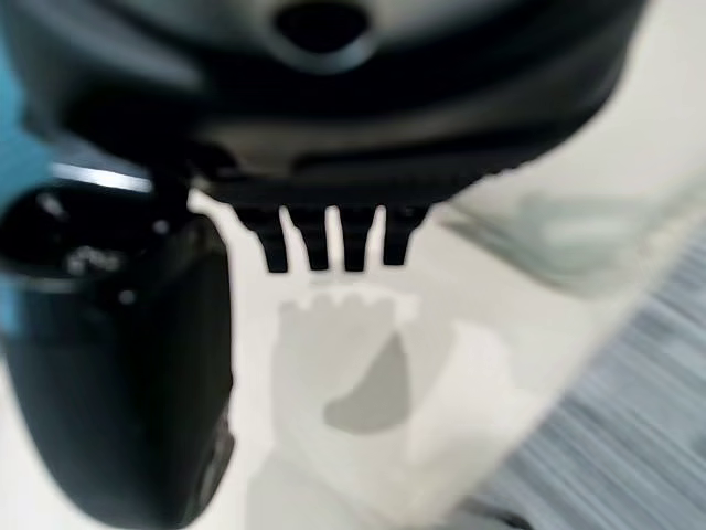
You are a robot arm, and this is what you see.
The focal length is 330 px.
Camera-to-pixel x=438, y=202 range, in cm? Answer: The camera is 8 centimeters from pixel x=438, y=202.
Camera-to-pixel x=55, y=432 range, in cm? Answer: The camera is 8 centimeters from pixel x=55, y=432.
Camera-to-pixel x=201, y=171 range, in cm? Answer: The camera is 6 centimeters from pixel x=201, y=171.
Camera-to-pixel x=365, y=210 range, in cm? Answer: The camera is 11 centimeters from pixel x=365, y=210.
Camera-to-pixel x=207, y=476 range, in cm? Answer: The camera is 10 centimeters from pixel x=207, y=476.
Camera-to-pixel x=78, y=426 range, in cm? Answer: The camera is 8 centimeters from pixel x=78, y=426.
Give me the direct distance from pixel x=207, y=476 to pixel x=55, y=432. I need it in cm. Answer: About 4 centimeters apart.
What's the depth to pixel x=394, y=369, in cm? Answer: 24 centimeters or so.
